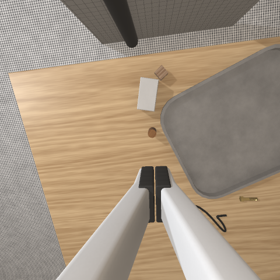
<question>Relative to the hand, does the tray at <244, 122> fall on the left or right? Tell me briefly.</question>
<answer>From what I can see, right.</answer>
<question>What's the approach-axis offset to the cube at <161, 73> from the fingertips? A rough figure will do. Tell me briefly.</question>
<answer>25 centimetres in the pointing direction.</answer>
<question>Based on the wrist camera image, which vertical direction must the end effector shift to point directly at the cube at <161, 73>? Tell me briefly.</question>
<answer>Shift up, then it points at the cube at <161, 73>.</answer>
